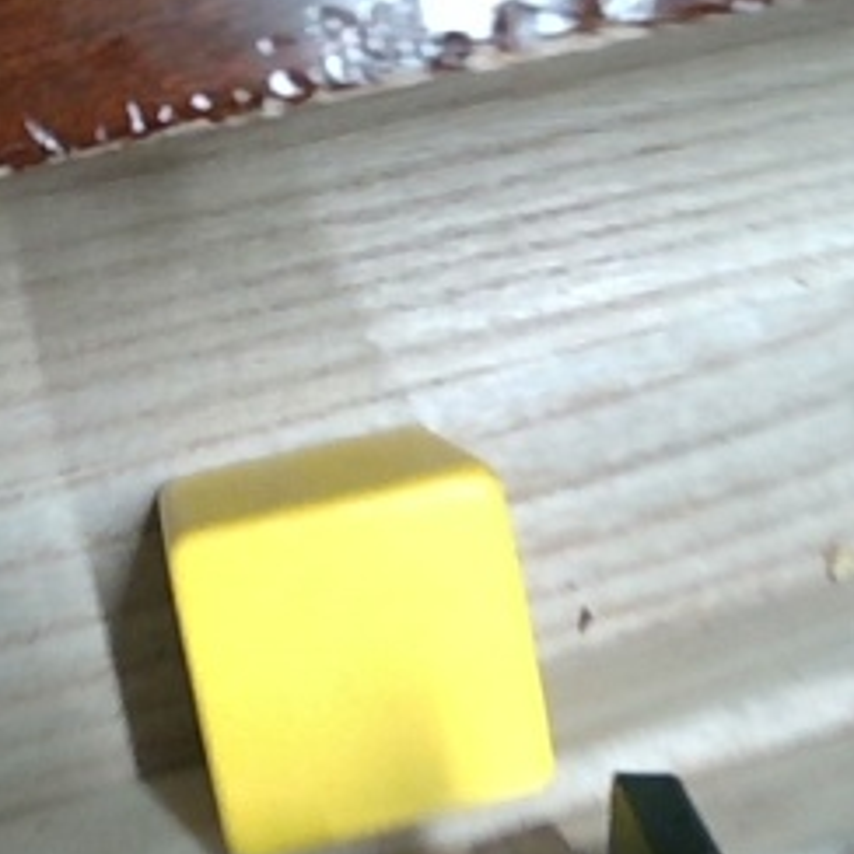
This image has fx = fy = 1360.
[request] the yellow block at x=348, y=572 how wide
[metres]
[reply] 0.049 m
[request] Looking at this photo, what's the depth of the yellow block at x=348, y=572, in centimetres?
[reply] 19.4 cm
